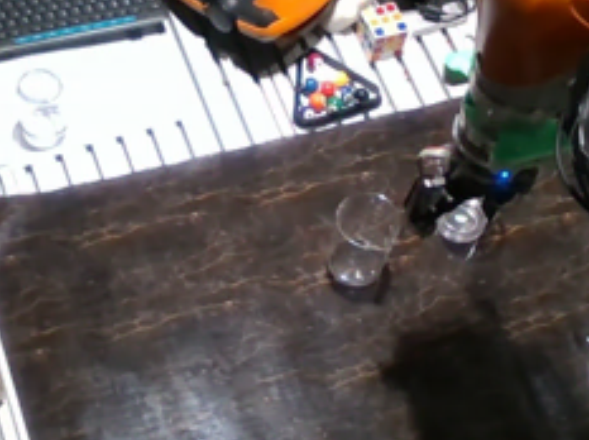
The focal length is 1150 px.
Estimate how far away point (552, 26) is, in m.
0.964
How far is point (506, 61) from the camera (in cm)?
102.4
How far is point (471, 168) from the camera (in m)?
1.197
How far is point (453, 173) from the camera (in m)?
1.227
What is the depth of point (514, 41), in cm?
99.3
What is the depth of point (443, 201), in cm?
126.7
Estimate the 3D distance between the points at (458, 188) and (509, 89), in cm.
19.8
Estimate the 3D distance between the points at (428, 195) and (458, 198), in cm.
4.0
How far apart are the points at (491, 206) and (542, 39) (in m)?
0.376
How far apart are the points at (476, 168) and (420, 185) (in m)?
0.071
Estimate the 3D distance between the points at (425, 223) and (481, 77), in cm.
25.1
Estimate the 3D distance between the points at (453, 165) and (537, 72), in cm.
21.4
